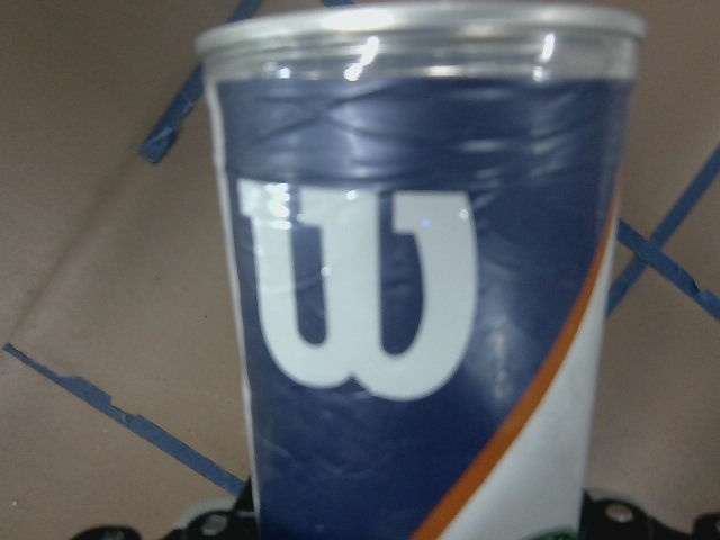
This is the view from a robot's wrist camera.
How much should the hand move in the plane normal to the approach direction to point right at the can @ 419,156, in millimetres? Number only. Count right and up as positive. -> (5, 93)
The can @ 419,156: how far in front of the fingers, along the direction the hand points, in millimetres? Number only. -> 7
